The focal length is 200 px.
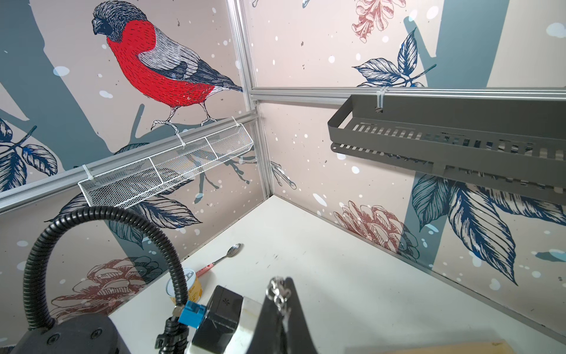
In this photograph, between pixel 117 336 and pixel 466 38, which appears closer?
pixel 117 336

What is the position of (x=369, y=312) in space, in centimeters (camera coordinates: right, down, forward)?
(20.6, 29.9, 46.4)

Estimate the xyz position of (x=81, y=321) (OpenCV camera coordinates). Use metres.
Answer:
(-0.153, 0.105, 0.152)

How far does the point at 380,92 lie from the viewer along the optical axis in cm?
41.6

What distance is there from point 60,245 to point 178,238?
279 mm

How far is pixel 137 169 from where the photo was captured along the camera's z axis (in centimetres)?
51.6

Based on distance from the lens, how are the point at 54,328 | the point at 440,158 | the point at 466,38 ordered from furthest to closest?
the point at 466,38 → the point at 440,158 → the point at 54,328

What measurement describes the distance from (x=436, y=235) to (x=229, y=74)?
30.04 inches

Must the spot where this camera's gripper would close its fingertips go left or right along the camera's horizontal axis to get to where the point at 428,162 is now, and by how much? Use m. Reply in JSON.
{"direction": "right", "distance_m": 0.238}

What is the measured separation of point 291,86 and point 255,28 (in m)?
0.207

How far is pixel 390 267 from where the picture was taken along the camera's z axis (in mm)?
547

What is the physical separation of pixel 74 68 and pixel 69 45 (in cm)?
4.0

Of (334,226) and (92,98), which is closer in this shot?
(92,98)

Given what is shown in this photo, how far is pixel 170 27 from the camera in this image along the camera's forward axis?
533 mm

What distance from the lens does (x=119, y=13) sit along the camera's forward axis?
1.503 feet

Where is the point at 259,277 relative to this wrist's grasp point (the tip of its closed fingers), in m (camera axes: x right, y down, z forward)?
(-0.062, 0.225, 0.475)

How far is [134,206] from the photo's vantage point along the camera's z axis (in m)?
0.576

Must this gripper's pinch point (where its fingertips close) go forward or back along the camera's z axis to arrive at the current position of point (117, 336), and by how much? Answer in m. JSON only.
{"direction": "forward", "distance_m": 0.053}

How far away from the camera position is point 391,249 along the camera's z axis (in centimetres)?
61.6

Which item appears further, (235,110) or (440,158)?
(235,110)

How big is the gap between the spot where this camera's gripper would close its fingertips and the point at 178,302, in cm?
12.1

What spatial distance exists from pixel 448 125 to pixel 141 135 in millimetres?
721

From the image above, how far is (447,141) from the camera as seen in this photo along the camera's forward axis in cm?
35.4

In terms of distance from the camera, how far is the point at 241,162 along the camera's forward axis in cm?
81.3

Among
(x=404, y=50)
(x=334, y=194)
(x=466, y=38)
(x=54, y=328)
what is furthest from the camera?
(x=334, y=194)

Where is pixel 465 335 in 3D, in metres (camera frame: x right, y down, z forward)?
(0.377, 0.308, 0.407)

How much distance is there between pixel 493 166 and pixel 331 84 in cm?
38.5
